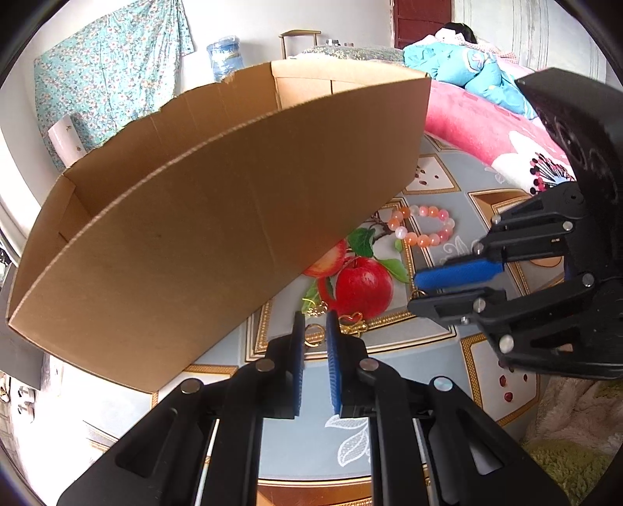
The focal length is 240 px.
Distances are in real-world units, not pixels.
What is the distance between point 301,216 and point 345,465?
0.473 ft

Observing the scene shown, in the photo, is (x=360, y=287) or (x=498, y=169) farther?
(x=498, y=169)

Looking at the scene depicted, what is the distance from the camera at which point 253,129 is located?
2.99 inches

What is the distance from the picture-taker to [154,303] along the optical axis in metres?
0.090

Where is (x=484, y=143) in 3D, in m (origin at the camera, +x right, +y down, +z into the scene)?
(0.270, -0.187, 0.269)

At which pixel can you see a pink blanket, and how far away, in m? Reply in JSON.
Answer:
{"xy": [486, 129], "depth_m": 0.267}

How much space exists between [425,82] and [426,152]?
0.439ft

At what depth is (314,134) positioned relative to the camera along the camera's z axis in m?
0.098

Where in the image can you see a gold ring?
(313, 334)

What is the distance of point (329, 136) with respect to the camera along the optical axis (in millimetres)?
105

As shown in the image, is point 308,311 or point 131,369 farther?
point 308,311

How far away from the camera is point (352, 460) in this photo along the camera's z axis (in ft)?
0.322

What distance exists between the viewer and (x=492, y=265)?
0.356ft

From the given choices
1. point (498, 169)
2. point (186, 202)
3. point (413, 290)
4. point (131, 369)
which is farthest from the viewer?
point (498, 169)

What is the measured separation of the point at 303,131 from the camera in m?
0.093

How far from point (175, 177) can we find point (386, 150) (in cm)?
13.9

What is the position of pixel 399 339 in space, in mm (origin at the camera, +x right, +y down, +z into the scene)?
(55, 49, 139)

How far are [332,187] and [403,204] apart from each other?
4.07 inches

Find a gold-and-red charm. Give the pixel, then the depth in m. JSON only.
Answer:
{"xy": [352, 320], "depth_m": 0.149}

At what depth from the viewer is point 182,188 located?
71mm
